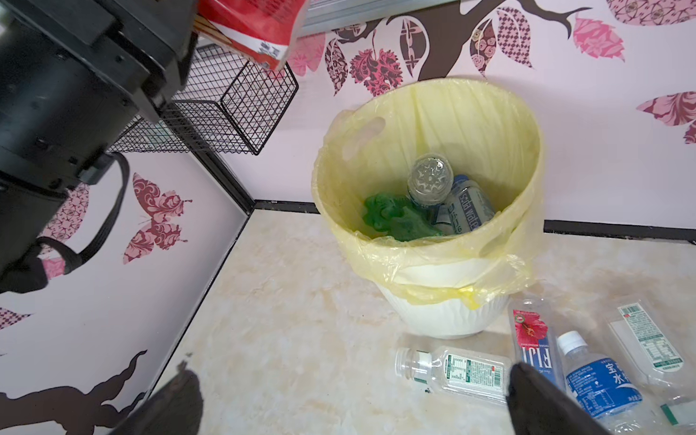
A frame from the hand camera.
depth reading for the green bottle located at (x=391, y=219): 19 inches.
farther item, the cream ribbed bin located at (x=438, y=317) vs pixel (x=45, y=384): Pixel (x=45, y=384).
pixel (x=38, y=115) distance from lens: 5 inches.
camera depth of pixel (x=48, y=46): 5 inches.
